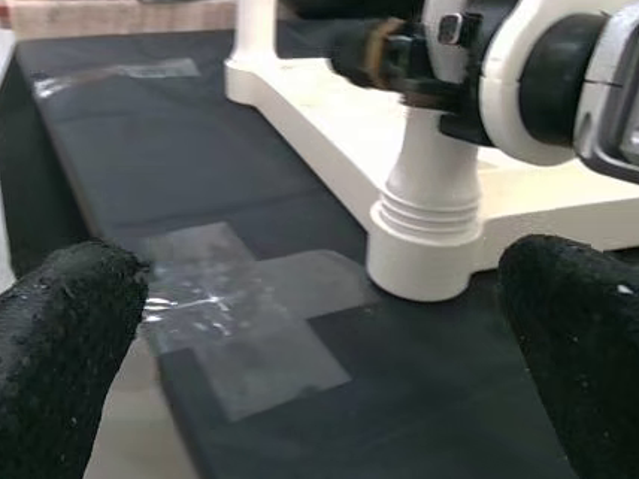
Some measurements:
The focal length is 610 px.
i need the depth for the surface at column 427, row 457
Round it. Roughly 23 centimeters from the viewpoint.
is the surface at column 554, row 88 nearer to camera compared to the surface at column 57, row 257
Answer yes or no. no
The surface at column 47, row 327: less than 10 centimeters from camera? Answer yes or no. yes
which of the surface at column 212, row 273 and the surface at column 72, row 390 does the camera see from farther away The surface at column 212, row 273, by depth.
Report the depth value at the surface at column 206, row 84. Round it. Somewhere near 61 centimeters.
